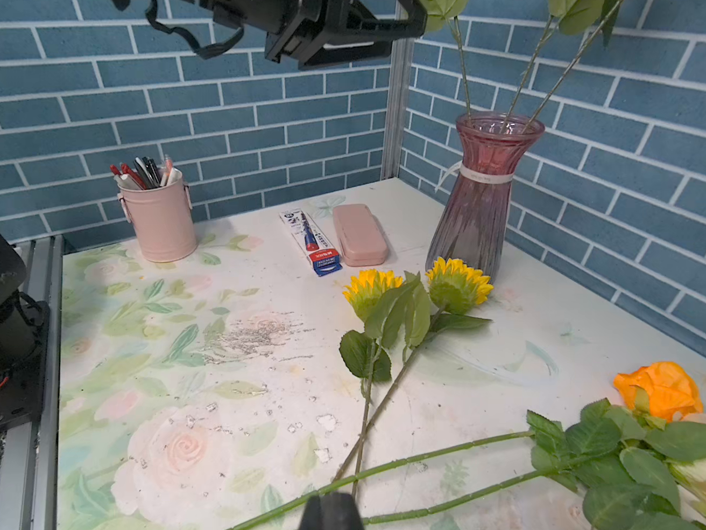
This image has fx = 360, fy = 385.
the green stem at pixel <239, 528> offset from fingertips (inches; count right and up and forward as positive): -3, -8, 5
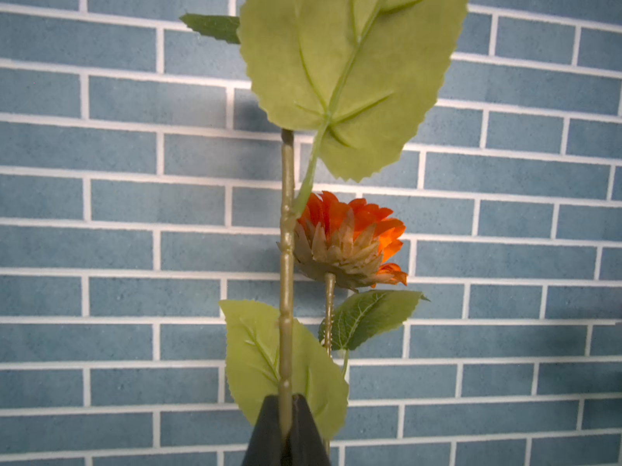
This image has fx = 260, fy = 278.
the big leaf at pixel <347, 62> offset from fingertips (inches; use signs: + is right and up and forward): 1, 4, 1
